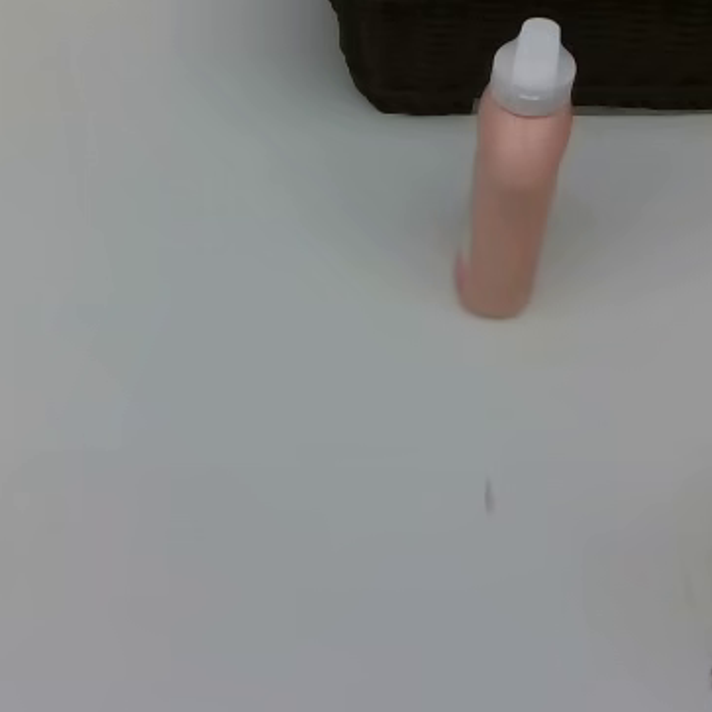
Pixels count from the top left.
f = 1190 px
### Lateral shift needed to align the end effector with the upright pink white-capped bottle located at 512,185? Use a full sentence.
The left-right offset of the upright pink white-capped bottle located at 512,185 with respect to the end effector is 7.0 cm to the right.

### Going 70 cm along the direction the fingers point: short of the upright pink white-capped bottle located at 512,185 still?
nope

